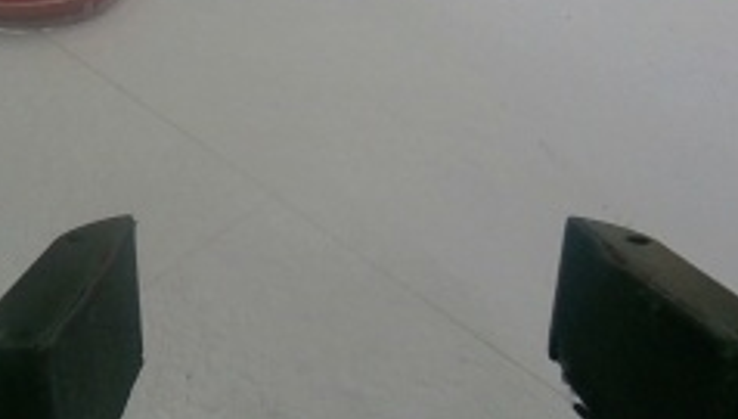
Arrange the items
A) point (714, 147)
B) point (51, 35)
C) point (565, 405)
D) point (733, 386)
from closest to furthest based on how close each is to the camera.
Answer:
point (733, 386), point (565, 405), point (51, 35), point (714, 147)

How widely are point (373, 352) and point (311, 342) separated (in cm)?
1.5

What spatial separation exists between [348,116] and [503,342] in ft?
0.308

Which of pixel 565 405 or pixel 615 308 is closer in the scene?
pixel 615 308

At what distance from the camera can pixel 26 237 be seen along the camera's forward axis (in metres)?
0.165

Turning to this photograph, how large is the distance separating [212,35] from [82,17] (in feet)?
0.157

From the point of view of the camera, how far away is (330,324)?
0.545 feet

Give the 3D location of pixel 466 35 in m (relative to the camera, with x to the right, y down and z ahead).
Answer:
(0.038, -0.070, 0.280)

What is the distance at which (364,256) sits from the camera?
7.27 inches

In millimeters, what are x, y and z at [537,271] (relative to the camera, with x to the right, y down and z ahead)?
(46, 17, 194)

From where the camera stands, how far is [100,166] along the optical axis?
0.189m

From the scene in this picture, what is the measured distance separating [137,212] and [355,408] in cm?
7.9

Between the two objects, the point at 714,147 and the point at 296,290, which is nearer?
the point at 296,290

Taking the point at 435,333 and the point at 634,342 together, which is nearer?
the point at 634,342

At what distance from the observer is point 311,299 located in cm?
17.0

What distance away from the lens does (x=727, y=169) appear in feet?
0.811

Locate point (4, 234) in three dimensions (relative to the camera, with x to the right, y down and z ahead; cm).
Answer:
(-9.4, 0.6, 16.5)

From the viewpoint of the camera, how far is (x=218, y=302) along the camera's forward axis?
164 millimetres

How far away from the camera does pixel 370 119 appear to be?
22.9 centimetres

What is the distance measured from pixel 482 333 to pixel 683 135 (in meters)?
0.131

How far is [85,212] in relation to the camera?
0.575 ft

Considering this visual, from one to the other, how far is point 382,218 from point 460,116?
6.2 cm

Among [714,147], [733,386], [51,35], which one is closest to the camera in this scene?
[733,386]
